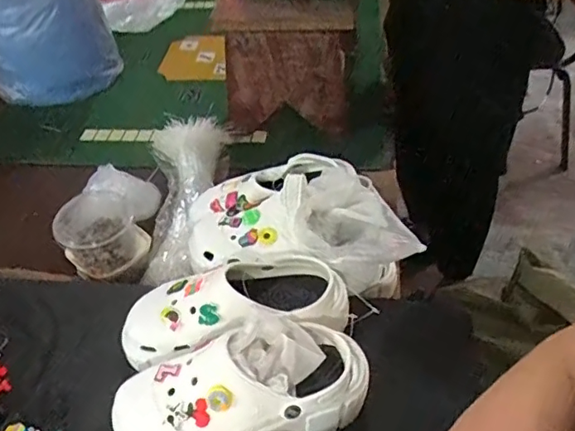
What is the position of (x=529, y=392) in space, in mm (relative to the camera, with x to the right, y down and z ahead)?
(167, 122, 386)

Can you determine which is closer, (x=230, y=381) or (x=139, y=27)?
(x=230, y=381)

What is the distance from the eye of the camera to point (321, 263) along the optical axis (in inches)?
26.25

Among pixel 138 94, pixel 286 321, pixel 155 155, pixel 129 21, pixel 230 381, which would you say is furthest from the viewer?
pixel 129 21

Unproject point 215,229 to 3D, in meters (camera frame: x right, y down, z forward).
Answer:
(-0.097, 0.018, 0.748)

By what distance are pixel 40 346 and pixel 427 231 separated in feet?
4.89

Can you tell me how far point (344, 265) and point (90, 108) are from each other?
972mm

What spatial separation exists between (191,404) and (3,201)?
2.797 ft

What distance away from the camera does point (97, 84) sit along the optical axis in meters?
1.39

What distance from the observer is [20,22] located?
122.8cm

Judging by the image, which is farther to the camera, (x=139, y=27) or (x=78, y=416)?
(x=139, y=27)

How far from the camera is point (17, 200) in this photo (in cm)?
119.9

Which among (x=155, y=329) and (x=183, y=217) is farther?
(x=183, y=217)

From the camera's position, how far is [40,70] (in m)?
1.32

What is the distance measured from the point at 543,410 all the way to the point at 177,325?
1.232ft

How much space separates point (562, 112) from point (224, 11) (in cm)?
179.1

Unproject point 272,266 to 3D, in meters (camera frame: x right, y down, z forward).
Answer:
(-0.018, 0.061, 0.674)

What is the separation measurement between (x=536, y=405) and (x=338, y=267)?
0.34 metres

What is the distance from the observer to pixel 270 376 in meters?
0.55

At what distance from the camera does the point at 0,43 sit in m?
1.27

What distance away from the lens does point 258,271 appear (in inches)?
26.54

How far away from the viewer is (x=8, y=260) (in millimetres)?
1156

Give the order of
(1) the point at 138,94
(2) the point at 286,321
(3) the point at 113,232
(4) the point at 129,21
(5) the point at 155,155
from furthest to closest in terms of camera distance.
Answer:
1. (4) the point at 129,21
2. (1) the point at 138,94
3. (5) the point at 155,155
4. (3) the point at 113,232
5. (2) the point at 286,321
